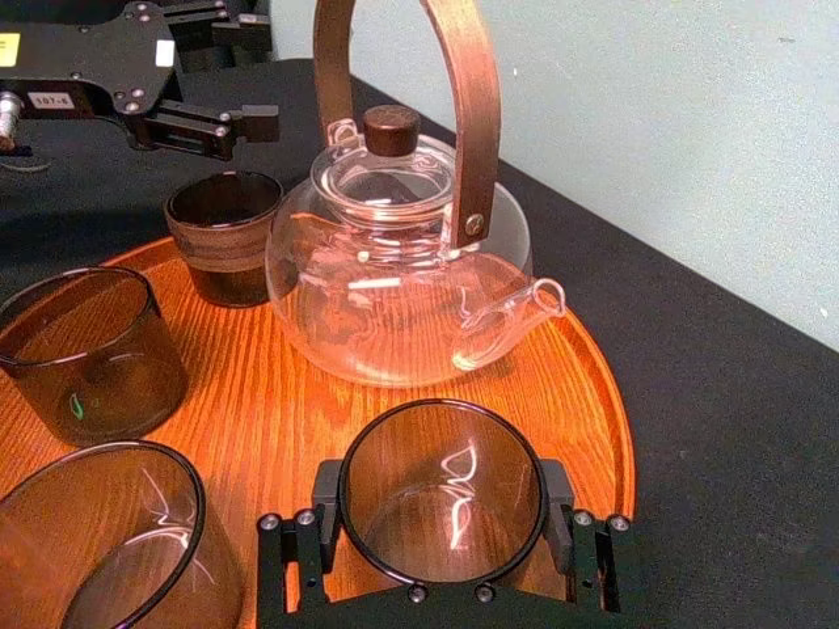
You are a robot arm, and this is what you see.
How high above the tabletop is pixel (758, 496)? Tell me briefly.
Measured up from the tabletop, pixel (758, 496) is at 0 mm.

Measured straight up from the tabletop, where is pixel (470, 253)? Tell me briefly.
Pixel (470, 253) is 79 mm above the tabletop.

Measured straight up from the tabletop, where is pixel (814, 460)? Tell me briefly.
Relative to the tabletop, the height of pixel (814, 460) is 0 mm.

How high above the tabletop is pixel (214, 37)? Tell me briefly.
Relative to the tabletop, the height of pixel (214, 37) is 132 mm.

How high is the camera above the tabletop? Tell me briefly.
The camera is 206 mm above the tabletop.

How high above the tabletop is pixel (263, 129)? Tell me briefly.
Measured up from the tabletop, pixel (263, 129) is at 104 mm.

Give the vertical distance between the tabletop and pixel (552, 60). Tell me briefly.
Measured up from the tabletop, pixel (552, 60) is at 94 mm.

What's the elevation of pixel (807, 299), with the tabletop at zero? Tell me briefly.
Pixel (807, 299) is 16 mm above the tabletop.

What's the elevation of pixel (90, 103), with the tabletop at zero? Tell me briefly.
Relative to the tabletop, the height of pixel (90, 103) is 116 mm.

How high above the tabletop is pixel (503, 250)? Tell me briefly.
Relative to the tabletop, the height of pixel (503, 250) is 74 mm.

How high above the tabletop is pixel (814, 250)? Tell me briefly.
Measured up from the tabletop, pixel (814, 250) is at 45 mm.

